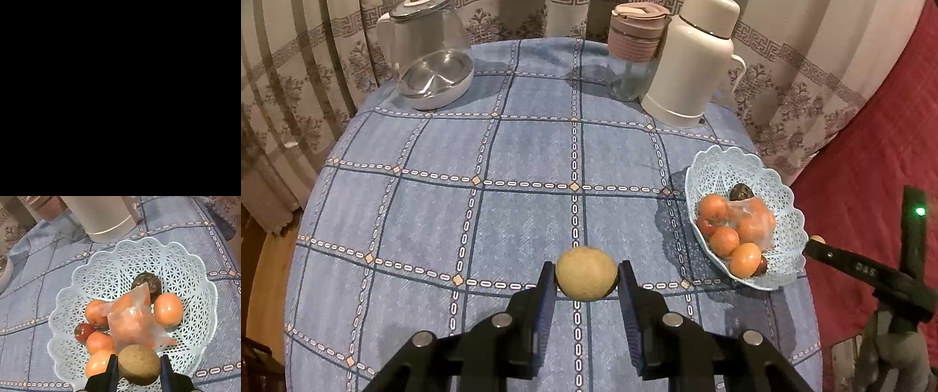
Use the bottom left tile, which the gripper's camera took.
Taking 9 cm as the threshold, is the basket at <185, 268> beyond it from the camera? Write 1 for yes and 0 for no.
1
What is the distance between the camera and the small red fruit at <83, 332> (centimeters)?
It's roughly 23.5 cm from the lens.
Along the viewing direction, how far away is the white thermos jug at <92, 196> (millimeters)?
It's roughly 298 mm from the lens.
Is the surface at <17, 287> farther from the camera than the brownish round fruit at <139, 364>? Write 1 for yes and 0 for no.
1
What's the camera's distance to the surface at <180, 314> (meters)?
About 0.200 m.
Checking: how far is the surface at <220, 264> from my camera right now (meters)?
Estimated at 0.244 m.
